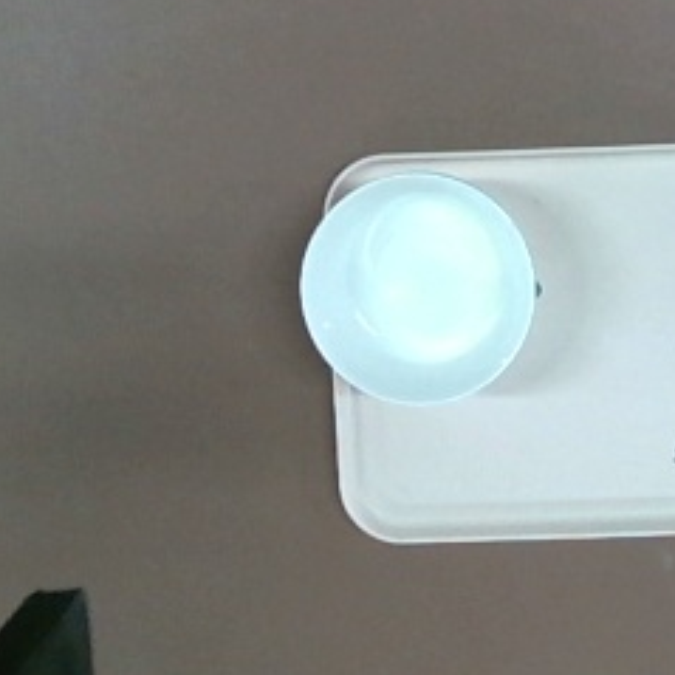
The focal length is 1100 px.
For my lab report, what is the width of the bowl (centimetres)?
12.1 cm
